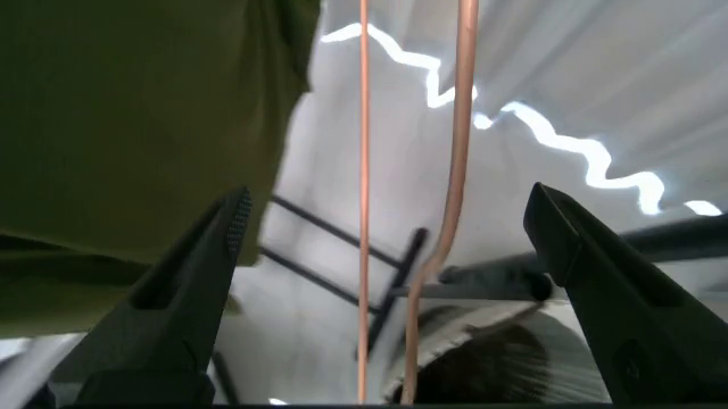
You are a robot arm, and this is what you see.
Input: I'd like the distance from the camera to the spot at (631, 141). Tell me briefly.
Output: About 1107 mm from the camera.
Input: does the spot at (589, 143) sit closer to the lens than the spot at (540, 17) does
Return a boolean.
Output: false
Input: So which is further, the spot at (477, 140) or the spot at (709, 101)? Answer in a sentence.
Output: I think the spot at (477, 140).
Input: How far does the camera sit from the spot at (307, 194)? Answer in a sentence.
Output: It's roughly 1092 mm from the lens.
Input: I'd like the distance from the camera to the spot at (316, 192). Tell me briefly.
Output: Depth: 1096 mm.
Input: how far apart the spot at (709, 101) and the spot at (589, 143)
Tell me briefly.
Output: About 355 mm, straight-line.
